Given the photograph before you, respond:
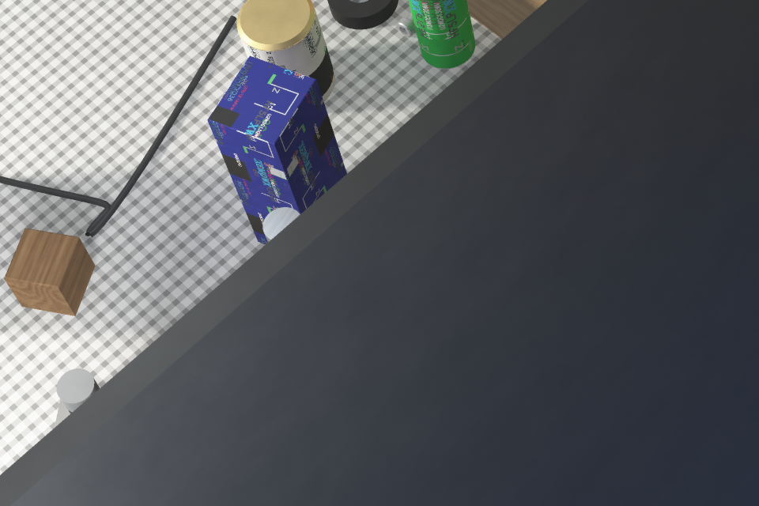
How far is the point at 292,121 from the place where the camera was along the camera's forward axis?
5.394 ft

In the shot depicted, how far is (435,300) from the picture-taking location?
1337 mm

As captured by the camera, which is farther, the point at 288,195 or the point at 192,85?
the point at 192,85

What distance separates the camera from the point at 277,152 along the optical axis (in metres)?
1.639

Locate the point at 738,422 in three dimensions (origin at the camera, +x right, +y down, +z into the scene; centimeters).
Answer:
(35.6, 16.8, 195.1)

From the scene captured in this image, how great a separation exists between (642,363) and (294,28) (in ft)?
1.459

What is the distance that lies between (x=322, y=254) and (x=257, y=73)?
503 mm

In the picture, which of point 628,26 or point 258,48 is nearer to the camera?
point 628,26

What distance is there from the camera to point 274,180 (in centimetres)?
168.8

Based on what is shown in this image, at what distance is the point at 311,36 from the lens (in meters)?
1.811

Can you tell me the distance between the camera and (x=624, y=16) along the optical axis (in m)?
1.283

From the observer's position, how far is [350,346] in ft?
4.236

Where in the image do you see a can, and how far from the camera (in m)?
(287, 38), 1.799 m

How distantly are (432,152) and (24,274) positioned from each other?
0.671 meters

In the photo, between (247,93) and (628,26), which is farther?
(247,93)

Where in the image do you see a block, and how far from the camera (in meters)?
(50, 271), 1.777 meters

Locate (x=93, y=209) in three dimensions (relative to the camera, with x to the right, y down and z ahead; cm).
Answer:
(-27.2, -4.1, 187.1)

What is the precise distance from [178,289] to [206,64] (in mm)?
251

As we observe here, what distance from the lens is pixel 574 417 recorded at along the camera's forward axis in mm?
1640
